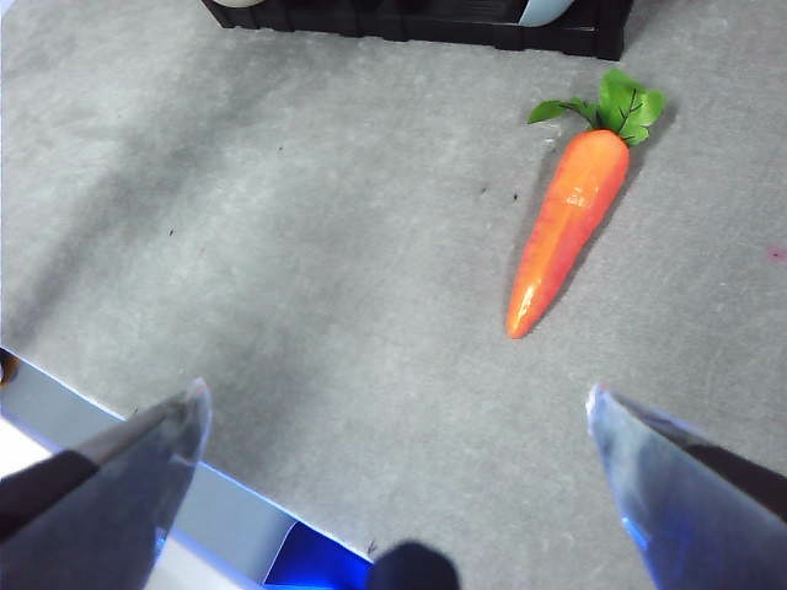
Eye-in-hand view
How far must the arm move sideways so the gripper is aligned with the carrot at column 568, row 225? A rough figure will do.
About 10 centimetres to the right.
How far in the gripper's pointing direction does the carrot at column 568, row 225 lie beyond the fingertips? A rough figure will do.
The carrot at column 568, row 225: 22 centimetres.
